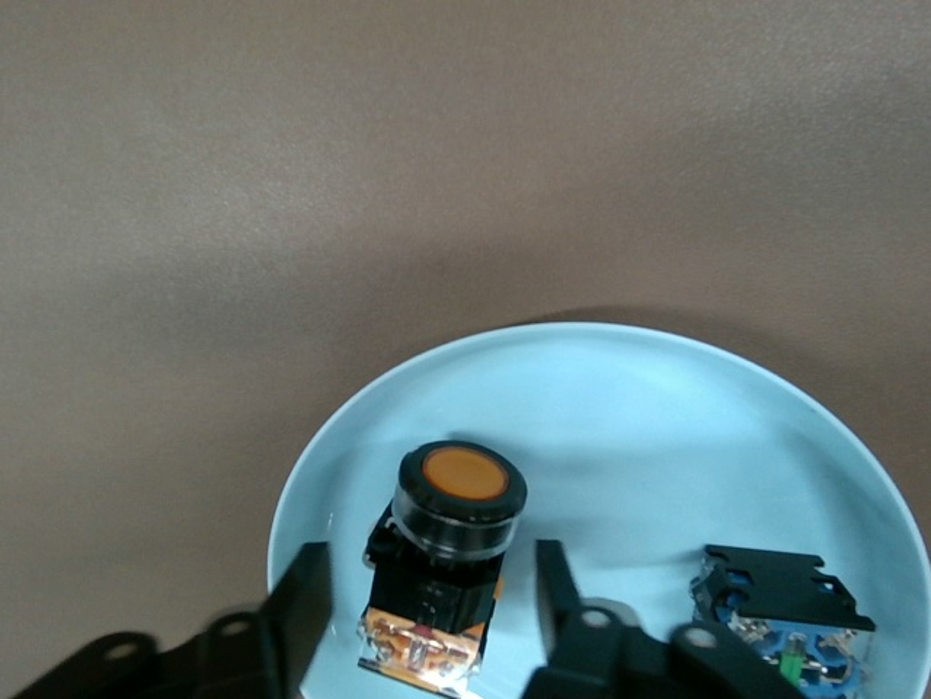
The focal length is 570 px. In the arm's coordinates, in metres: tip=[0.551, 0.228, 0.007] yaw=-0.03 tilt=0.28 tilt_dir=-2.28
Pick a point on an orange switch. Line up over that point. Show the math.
Orange switch: at (444, 562)
Where the gripper would land: (434, 569)
Error right in the picture ≈ 0.007 m
Error up in the picture ≈ 0.015 m
Picture right, in the arm's axes = (cos(yaw), sin(yaw)) = (cos(-0.03), sin(-0.03)) = (1.000, -0.030)
Picture up, in the arm's axes = (-sin(yaw), cos(yaw)) = (0.030, 1.000)
Move = error right * picture right + error up * picture up = 0.007 * (1.000, -0.030) + 0.015 * (0.030, 1.000) = (0.007, 0.015) m
Target = tip + move = (0.551, 0.228) + (0.007, 0.015) = (0.558, 0.243) m
Length of the move = sqrt(0.007^2 + 0.015^2) = 0.017 m
Already lined up (within 0.02 m)? 0.017 < 0.02, so yes
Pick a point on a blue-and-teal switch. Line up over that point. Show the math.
Blue-and-teal switch: at (780, 619)
Where the gripper would land: (434, 569)
Error right in the picture ≈ 0.090 m
Error up in the picture ≈ 0.005 m (as if seen from straight overhead; perspective puts the point's pixel below the landing spot)
Picture right, in the arm's axes = (cos(yaw), sin(yaw)) = (cos(-0.03), sin(-0.03)) = (1.000, -0.030)
Picture up, in the arm's axes = (-sin(yaw), cos(yaw)) = (0.030, 1.000)
Move = error right * picture right + error up * picture up = 0.090 * (1.000, -0.030) + 0.005 * (0.030, 1.000) = (0.090, 0.002) m
Target = tip + move = (0.551, 0.228) + (0.090, 0.002) = (0.641, 0.230) m
Length of the move = sqrt(0.090^2 + 0.002^2) = 0.090 m
Already lined up (within 0.02 m)? 0.090 >= 0.02, so no
